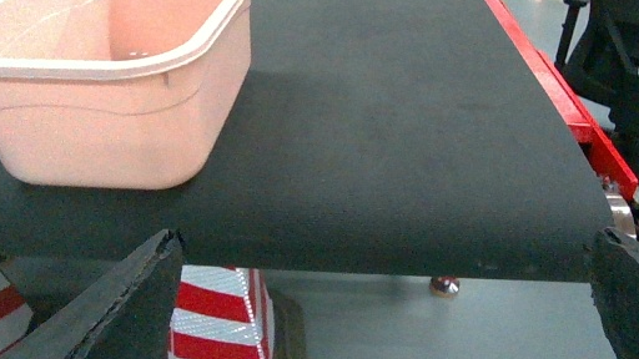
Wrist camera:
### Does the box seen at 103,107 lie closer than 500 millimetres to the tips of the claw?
Yes.

